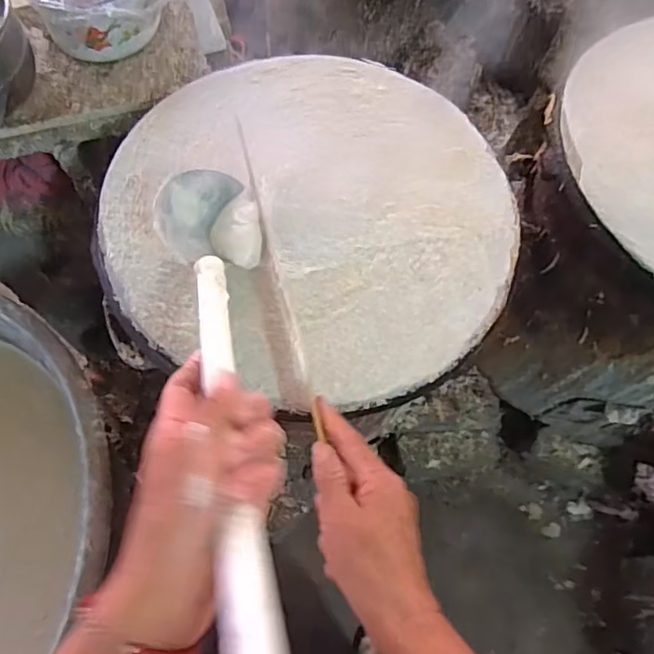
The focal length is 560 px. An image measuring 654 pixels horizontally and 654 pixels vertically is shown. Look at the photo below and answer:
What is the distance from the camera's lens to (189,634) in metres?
0.272

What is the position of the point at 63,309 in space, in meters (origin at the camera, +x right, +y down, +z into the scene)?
(-0.524, -0.036, 1.071)

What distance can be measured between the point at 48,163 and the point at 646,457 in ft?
3.471

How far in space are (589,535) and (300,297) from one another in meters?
1.058

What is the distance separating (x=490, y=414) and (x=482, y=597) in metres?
0.375

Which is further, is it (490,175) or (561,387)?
(561,387)

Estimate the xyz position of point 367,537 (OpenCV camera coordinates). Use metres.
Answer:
(0.023, 0.124, 0.346)

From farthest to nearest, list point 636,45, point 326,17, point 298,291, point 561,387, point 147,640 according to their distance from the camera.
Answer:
point 326,17 > point 561,387 > point 636,45 > point 298,291 > point 147,640

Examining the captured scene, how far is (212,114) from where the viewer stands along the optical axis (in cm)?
53.8

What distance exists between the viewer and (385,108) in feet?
1.829

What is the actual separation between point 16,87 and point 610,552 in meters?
1.364

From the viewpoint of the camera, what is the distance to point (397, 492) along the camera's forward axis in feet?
1.233

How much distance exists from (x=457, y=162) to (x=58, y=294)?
82.8cm

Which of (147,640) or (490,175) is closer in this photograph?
(147,640)

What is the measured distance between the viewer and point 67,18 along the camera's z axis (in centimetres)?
54.7

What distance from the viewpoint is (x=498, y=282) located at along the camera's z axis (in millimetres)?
501

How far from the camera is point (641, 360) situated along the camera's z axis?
0.662 meters

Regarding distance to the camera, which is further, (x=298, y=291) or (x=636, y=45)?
(x=636, y=45)

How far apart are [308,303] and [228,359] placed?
129mm

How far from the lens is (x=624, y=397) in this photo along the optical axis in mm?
768

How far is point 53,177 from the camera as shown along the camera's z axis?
713mm

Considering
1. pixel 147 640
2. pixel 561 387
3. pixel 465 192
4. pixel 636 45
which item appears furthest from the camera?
pixel 561 387

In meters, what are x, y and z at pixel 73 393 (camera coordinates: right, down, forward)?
(-0.267, 0.069, 0.575)
